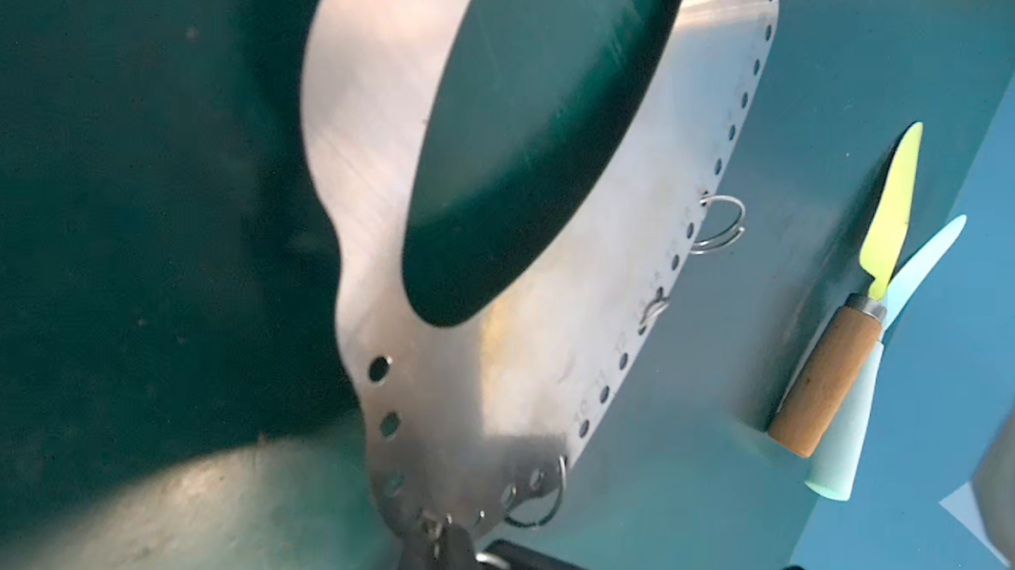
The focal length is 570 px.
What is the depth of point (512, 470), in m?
0.141
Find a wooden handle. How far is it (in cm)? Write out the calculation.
Pixel: (843, 348)
Edges: (786, 447), (864, 313)
Size in pixels = √((864 − 786)² + (447 − 313)²) = 155 px
True size ≈ 7.8 cm
Depth = focal length × true size ÷ size in pixels = 570 × 7.8 ÷ 155 = 28.7 cm
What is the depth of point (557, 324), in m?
0.138
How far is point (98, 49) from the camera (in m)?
0.065
